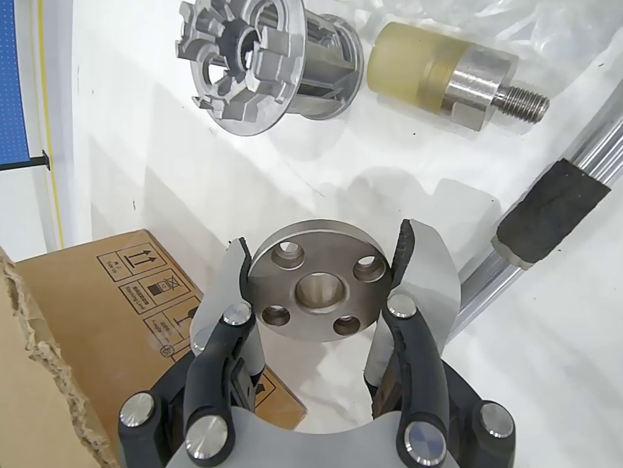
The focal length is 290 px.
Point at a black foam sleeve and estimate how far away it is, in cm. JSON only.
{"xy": [548, 218], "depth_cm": 9.3}
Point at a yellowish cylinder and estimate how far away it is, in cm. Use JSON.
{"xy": [434, 75], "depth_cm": 9.5}
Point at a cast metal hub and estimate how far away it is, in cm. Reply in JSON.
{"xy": [255, 81], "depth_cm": 9.1}
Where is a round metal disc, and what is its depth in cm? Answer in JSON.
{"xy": [320, 290], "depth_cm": 11.4}
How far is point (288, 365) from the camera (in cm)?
22.4
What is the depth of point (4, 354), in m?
0.10
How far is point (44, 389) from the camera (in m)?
0.09
